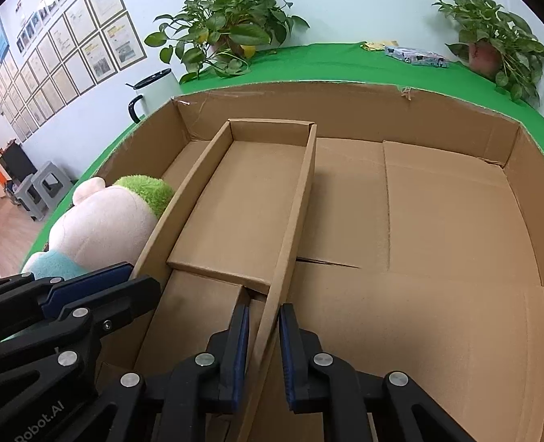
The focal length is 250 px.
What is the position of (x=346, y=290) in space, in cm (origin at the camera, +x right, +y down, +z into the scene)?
(5.0, 4.5, 15.4)

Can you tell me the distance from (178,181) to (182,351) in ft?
0.645

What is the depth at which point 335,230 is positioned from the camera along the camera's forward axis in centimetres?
18.8

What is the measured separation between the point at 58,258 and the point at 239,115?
0.800 ft

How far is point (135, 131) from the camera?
0.229 meters

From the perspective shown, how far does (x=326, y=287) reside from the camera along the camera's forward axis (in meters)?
0.158

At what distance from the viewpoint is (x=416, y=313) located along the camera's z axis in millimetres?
132

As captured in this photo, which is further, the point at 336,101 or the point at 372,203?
the point at 336,101

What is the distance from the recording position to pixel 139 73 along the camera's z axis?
3.426 feet

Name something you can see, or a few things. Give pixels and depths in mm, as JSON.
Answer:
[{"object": "pink plush pig", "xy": [103, 221], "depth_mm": 120}, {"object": "large open cardboard box", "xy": [445, 217], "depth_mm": 173}, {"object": "narrow cardboard tray", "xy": [252, 205], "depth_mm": 165}]

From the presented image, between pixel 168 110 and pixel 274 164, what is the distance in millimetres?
186

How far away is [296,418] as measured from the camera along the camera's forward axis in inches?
4.10

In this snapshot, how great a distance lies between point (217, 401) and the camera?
0.057 metres

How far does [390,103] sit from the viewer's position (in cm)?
21.8

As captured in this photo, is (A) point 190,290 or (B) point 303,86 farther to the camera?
(B) point 303,86

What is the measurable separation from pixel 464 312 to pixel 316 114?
0.235 metres

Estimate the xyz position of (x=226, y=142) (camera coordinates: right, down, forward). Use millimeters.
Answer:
(-39, -69, 206)

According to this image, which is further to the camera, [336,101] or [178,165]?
[178,165]
